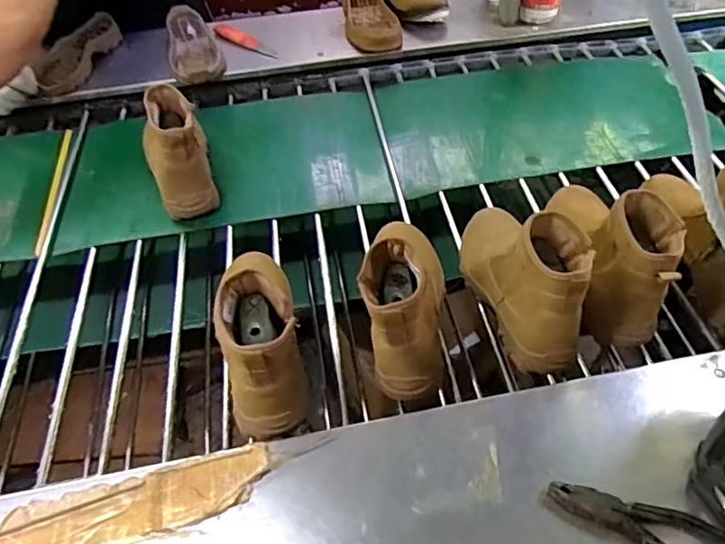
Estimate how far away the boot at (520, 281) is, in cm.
73.0
